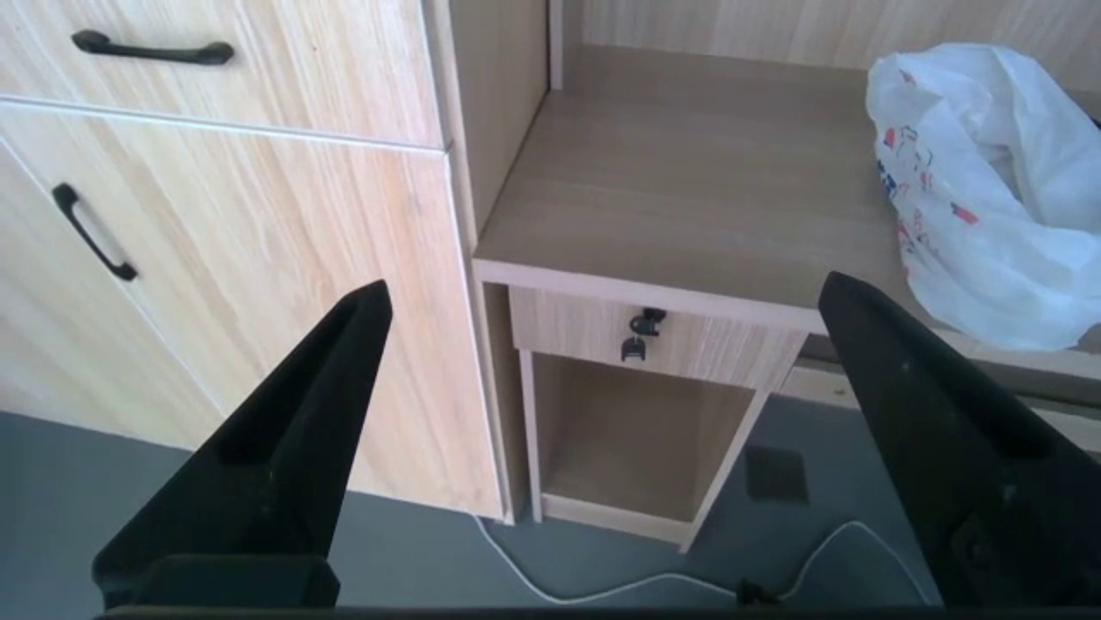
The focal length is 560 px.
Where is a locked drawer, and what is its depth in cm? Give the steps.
Location: (713, 350)
Edge pixels: (511, 316), (792, 362)
Size in pixels = √((792 - 511)² + (362 - 316)²) = 285 px
Actual size ≈ 28.8 cm
Depth = focal length × actual size / size in pixels = 560 × 28.8 / 285 = 56.6 cm
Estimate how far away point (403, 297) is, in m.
0.581
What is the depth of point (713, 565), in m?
1.011
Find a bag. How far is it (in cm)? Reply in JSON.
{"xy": [1019, 231], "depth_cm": 40.1}
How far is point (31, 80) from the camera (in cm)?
47.6
